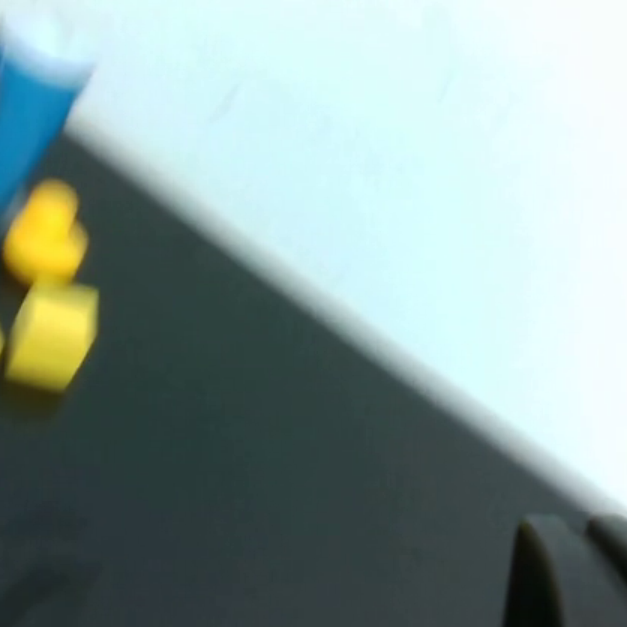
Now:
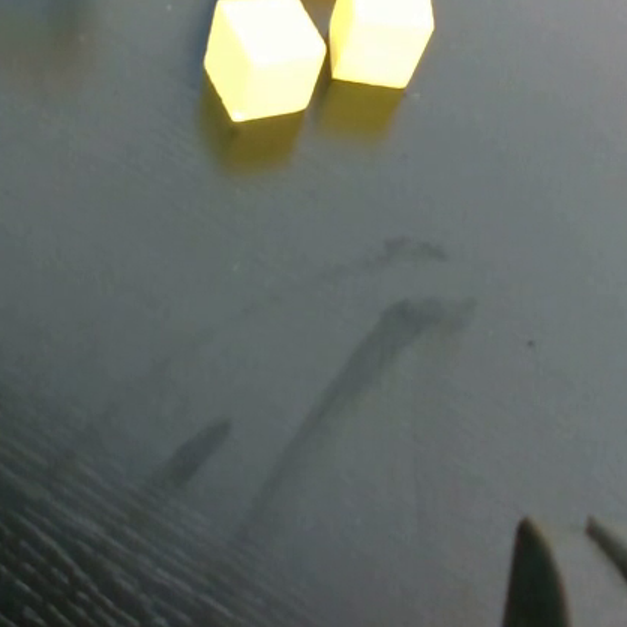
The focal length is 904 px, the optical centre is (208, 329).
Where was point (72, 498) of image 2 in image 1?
out of view
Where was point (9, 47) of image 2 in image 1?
out of view
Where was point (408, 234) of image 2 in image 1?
[49, 509]
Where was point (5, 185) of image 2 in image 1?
out of view
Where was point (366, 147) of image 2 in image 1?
[24, 431]
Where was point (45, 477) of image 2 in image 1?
out of view
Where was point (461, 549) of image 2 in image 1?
out of view
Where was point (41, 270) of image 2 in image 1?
out of view
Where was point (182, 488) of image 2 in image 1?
out of view
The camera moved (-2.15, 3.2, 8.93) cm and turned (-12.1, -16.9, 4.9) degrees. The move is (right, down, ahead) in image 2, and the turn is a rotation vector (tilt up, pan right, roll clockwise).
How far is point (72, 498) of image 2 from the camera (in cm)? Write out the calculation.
Same point in image 1: out of view, so can't triangulate
Depth by eye ≈ 28.4 cm
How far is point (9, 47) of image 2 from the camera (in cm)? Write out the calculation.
Same point in image 1: out of view, so can't triangulate
Depth by eye ≈ 37.8 cm
